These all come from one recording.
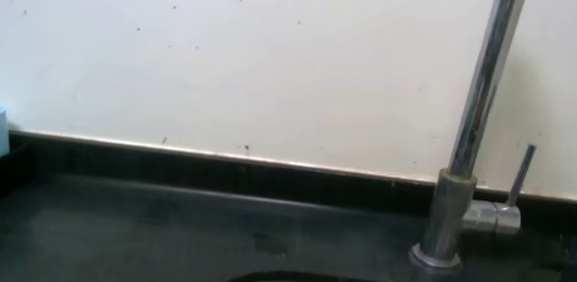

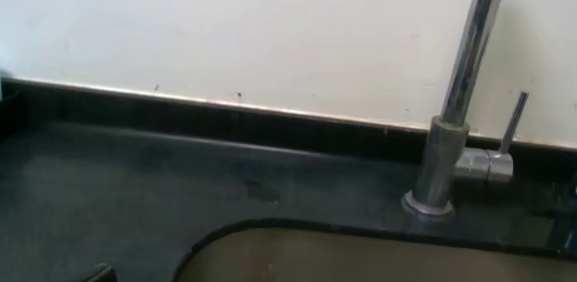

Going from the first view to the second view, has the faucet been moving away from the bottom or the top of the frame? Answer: the bottom
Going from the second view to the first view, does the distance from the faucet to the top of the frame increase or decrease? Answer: increase
